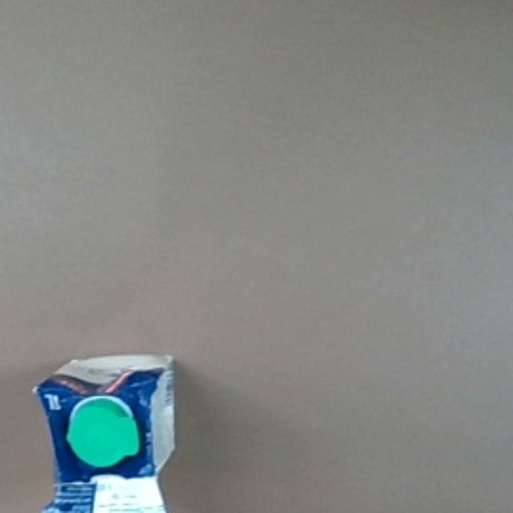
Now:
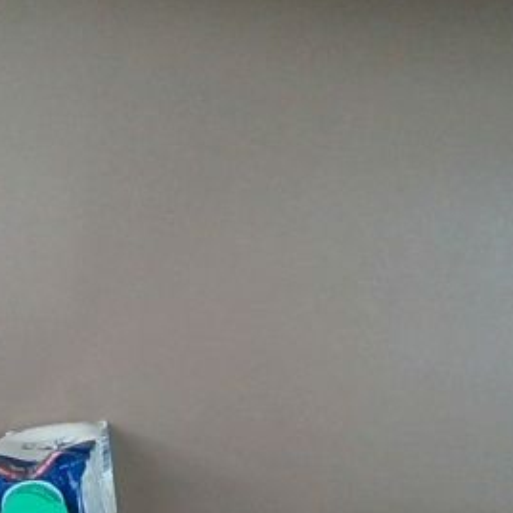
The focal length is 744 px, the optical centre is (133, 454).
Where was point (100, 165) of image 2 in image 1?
[188, 95]
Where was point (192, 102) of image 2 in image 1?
[288, 35]
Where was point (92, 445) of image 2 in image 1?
[160, 372]
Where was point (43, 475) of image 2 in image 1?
[113, 392]
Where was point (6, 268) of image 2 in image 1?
[85, 195]
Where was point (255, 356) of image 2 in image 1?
[328, 303]
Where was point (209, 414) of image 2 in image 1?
[275, 358]
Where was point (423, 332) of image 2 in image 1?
[504, 291]
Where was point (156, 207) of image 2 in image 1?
[241, 142]
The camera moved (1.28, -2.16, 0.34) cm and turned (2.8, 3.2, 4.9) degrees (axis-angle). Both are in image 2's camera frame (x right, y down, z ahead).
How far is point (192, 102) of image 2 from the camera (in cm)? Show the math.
Match in image 1: (288, 35)
Lens distortion: too large to triangulate
Estimated depth ≈ 51.3 cm
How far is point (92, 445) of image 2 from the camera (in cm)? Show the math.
Match in image 1: (160, 372)
Lens distortion: small
With the camera's turn undone = (160, 372) rotated by (-2.8, -3.2, -4.9) degrees = (113, 408)
Parallax in y = 408 - 445 = -37 px
Pixels from centre = 408 - 454 = -46 px
Depth = (focal length × move down - pixels from centre × move ahead) / parallax = (744 × (-2.16) - (-46) × 0.34) / (-37) = (-1607.04 - (-15.64)) / (-37) = -1591.4 / (-37) = 43.0 cm
